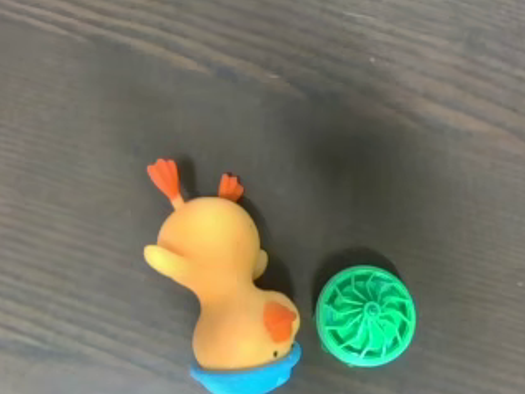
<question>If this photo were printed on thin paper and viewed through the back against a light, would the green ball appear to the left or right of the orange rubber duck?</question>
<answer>Left</answer>
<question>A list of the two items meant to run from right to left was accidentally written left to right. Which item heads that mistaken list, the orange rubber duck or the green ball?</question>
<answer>The orange rubber duck</answer>
